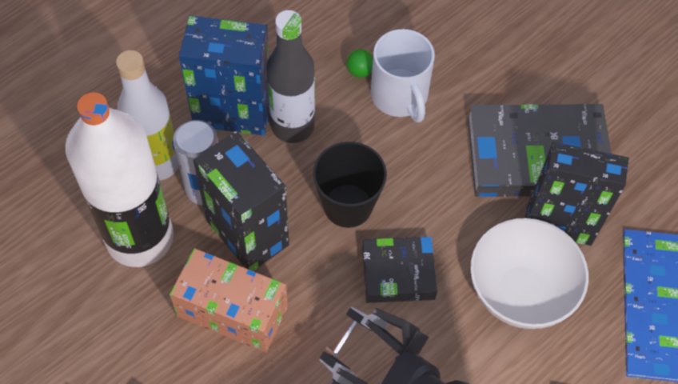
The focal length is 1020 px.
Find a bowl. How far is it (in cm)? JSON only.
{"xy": [528, 274], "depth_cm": 129.6}
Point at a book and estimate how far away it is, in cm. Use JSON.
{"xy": [527, 142], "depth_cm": 135.6}
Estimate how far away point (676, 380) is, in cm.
123.7
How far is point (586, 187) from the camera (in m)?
1.197
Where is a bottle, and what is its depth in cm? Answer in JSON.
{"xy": [119, 182], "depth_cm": 110.3}
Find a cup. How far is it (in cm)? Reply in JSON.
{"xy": [349, 182], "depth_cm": 134.6}
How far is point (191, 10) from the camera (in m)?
1.487
